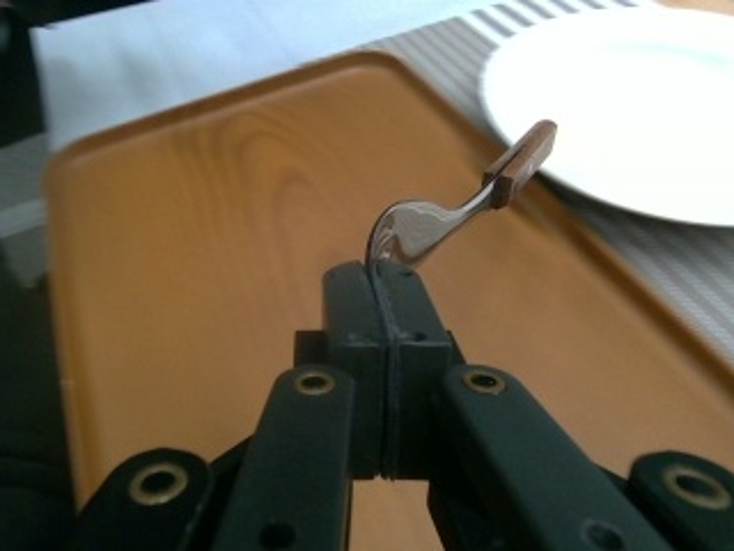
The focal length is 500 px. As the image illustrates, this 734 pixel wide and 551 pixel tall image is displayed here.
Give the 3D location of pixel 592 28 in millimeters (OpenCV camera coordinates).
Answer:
(164, -180, 378)

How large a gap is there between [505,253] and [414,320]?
0.632 feet

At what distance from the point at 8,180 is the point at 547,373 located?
71.18 inches

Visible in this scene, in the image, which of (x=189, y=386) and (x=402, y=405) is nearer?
(x=402, y=405)

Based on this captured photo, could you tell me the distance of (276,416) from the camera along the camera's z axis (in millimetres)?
65

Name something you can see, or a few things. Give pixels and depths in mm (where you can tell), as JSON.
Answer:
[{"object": "white plate", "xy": [666, 104], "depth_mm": 340}, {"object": "spoon", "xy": [434, 219]}]

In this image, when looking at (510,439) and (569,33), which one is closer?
(510,439)

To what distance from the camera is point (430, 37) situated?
0.42 metres

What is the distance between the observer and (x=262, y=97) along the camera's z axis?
0.36 metres

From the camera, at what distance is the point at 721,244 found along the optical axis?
276mm

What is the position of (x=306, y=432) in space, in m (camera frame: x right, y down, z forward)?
(-0.008, 0.020, 0.062)

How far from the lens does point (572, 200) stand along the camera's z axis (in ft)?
0.97

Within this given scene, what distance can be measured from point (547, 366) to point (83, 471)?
20.6cm

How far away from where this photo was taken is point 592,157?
0.31 meters

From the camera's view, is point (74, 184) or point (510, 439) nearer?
point (510, 439)

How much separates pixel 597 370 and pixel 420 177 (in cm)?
14.7

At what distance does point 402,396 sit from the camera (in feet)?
0.27

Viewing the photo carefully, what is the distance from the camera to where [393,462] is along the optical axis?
82 mm
